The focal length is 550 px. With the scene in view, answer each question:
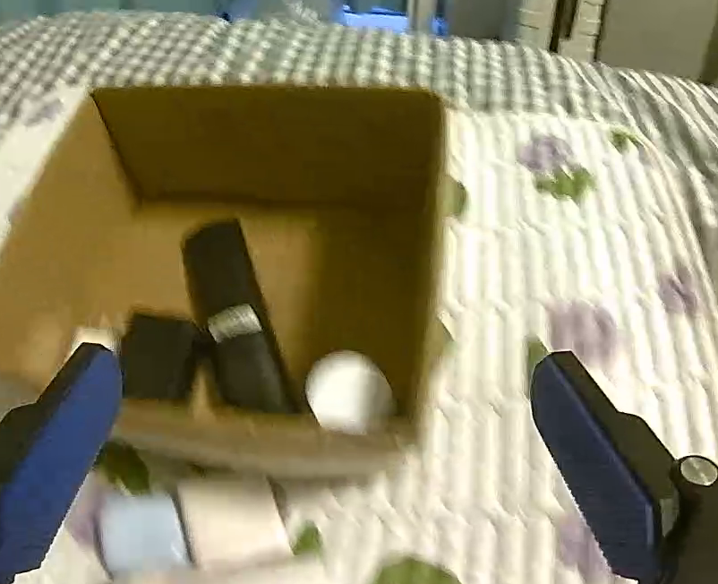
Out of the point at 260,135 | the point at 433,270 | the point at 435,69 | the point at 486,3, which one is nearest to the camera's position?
the point at 433,270

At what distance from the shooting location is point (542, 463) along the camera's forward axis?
0.906ft

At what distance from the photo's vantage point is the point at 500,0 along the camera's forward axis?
1.881 metres

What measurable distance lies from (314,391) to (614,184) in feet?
0.899

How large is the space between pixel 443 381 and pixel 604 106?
298 mm

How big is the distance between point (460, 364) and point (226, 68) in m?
0.351

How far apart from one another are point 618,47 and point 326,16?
0.964 meters

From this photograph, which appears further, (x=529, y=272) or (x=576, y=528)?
(x=529, y=272)

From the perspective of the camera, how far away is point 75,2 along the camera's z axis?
3.804 ft

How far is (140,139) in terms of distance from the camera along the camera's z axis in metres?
0.335

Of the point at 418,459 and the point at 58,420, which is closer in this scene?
the point at 58,420

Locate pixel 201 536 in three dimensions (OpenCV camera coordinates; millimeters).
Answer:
(-77, 129, 258)

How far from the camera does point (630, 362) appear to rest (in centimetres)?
29.0

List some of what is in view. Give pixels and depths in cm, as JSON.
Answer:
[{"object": "cardboard box", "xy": [183, 431], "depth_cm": 22.4}]

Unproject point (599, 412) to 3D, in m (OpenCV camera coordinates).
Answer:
(0.043, 0.023, 0.092)

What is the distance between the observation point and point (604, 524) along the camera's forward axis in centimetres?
8.3

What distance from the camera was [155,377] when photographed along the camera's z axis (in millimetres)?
281

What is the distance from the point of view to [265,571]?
9.30 inches
